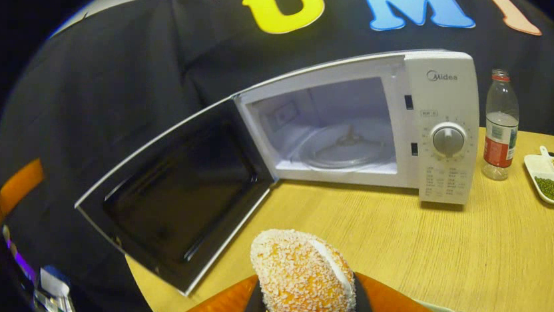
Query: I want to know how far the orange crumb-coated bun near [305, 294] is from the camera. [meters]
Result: 0.093
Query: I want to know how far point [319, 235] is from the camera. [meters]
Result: 0.293
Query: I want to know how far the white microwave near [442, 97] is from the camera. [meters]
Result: 0.171
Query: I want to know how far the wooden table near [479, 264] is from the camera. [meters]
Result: 0.133
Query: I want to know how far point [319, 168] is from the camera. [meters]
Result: 0.384
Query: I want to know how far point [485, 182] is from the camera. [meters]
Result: 0.236
